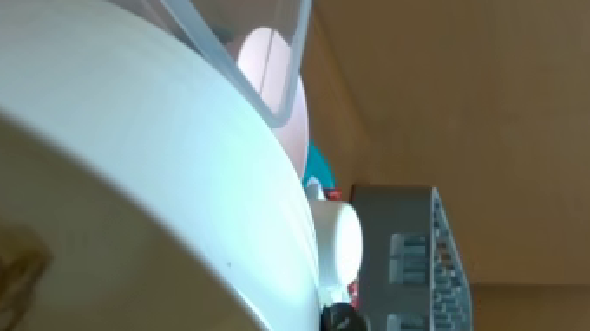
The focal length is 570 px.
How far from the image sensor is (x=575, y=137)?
2.498ft

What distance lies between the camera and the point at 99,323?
0.132 meters

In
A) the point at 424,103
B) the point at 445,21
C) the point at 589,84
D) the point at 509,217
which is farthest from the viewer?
the point at 509,217

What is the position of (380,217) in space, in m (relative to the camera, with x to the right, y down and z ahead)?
(0.106, 0.063, 0.695)

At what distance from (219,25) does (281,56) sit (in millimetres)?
50

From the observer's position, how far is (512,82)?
2.243 feet

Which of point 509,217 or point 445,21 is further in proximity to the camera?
point 509,217

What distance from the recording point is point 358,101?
76.2 cm

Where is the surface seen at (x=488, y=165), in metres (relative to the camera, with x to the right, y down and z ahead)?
(0.299, 0.000, 0.860)

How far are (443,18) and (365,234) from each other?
0.893 feet

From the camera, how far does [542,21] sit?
1.940 ft

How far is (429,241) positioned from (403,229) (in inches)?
1.35

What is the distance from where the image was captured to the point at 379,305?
64.8 cm

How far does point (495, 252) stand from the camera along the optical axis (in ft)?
3.719

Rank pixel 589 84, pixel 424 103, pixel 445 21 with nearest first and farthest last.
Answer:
pixel 445 21 < pixel 589 84 < pixel 424 103

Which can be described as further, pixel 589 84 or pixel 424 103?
pixel 424 103

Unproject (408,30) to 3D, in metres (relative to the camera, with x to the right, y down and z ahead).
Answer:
(0.132, -0.157, 0.640)

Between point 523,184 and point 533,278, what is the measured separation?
422 mm

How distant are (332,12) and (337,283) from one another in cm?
36.1

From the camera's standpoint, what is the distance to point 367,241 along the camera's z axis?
2.251ft

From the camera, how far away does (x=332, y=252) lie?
37.3 cm

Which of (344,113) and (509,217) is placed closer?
(344,113)

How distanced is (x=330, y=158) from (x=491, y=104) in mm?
248
